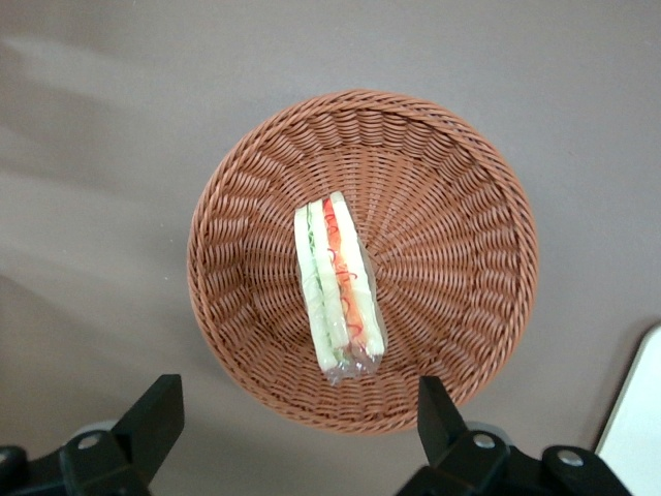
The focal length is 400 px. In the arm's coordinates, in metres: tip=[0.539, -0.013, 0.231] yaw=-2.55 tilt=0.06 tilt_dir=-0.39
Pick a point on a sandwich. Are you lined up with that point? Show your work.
Sandwich: at (340, 295)
Where the gripper would land: (321, 306)
Gap right in the image ≈ 0.013 m
Gap up in the image ≈ 0.007 m
Image right, in the arm's axes = (cos(yaw), sin(yaw)) = (cos(-2.55), sin(-2.55)) = (-0.830, -0.558)
Image up, in the arm's axes = (-sin(yaw), cos(yaw)) = (0.558, -0.830)
Move = gap right × image right + gap up × image up = 0.013 × (-0.830, -0.558) + 0.007 × (0.558, -0.830) = (-0.007, -0.013) m
Target = tip + move = (0.539, -0.013) + (-0.007, -0.013) = (0.532, -0.026) m
Distance to move = √((-0.007)² + (-0.013)²) = 0.015 m
Lined up (within 0.02 m)? 0.015 < 0.02, so yes
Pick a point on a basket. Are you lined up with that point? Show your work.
Basket: at (454, 207)
Where the gripper would land: (321, 306)
Gap right in the image ≈ 0.118 m
Gap up in the image ≈ 0.070 m
Image right, in the arm's axes = (cos(yaw), sin(yaw)) = (cos(-2.55), sin(-2.55)) = (-0.830, -0.558)
Image up, in the arm's axes = (-sin(yaw), cos(yaw)) = (0.558, -0.830)
Move = gap right × image right + gap up × image up = 0.118 × (-0.830, -0.558) + 0.070 × (0.558, -0.830) = (-0.059, -0.124) m
Target = tip + move = (0.539, -0.013) + (-0.059, -0.124) = (0.480, -0.137) m
Distance to move = √((-0.059)² + (-0.124)²) = 0.137 m
Lined up (within 0.02 m)? 0.137 ≥ 0.02, so no
